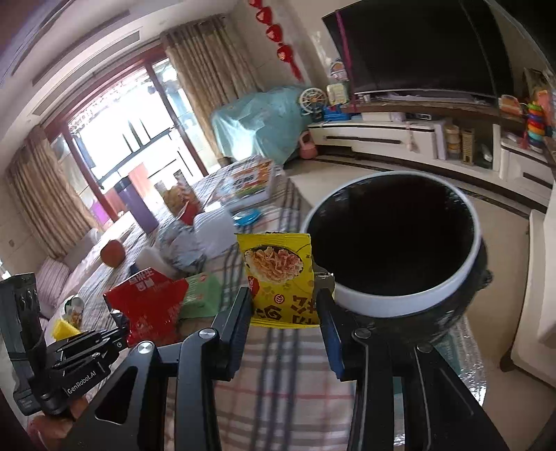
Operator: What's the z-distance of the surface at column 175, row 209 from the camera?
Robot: 1.8 ft
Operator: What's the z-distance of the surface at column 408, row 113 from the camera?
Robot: 3.3 ft
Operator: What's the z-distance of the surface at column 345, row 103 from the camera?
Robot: 4.4 ft
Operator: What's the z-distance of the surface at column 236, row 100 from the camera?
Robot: 7.0 ft
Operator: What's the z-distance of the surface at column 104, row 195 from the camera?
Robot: 6.5 ft
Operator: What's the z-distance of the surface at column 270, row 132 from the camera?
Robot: 5.5 ft
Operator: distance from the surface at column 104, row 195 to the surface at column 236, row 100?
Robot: 6.8 ft
